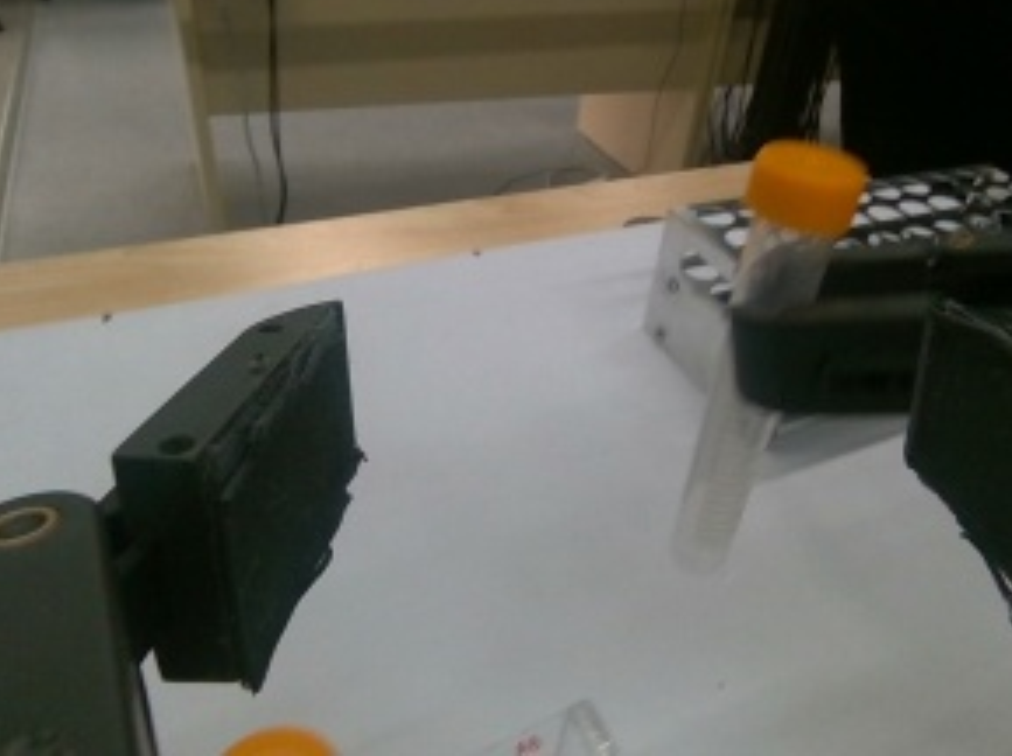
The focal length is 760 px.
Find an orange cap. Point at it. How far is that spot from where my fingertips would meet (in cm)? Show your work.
Where the fingertips would meet: pixel (620, 348), depth ≈ 11.2 cm
Orange cap: pixel (807, 180), depth ≈ 14.1 cm
Forward = object depth - fingertip depth = 14.1 - 11.2 = 2.9 cm
Right of the fingertips ≈ 3.7 cm
Down from the fingertips ≈ -3.1 cm
Distance = √(forward² + right² + down²) = √(2.9² + 3.7² + (-3.1)²) = 5.6 cm
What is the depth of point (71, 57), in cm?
261.9
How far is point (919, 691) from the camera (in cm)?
25.8
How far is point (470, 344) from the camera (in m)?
0.389
